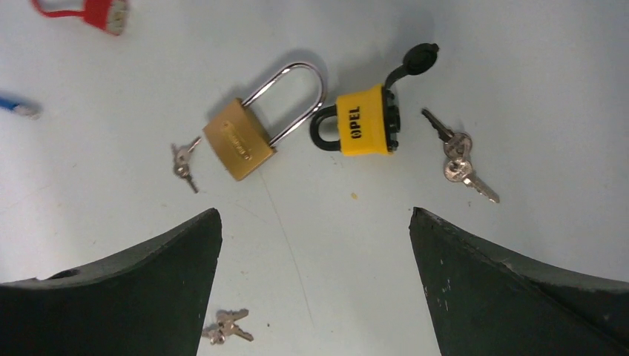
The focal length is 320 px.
closer: the yellow padlock located at (363, 122) or the brass padlock located at (236, 141) ... the yellow padlock
est. distance the brass padlock located at (236, 141) to the surface at (609, 141) ... 10.2 inches
the surface at (169, 324) z distance from camera ... 3.8 inches
the surface at (609, 141) z-depth ... 7.8 inches
closer to camera (the surface at (74, 162) vs the surface at (478, 180)) ... the surface at (478, 180)
the surface at (239, 202) depth ... 11.6 inches
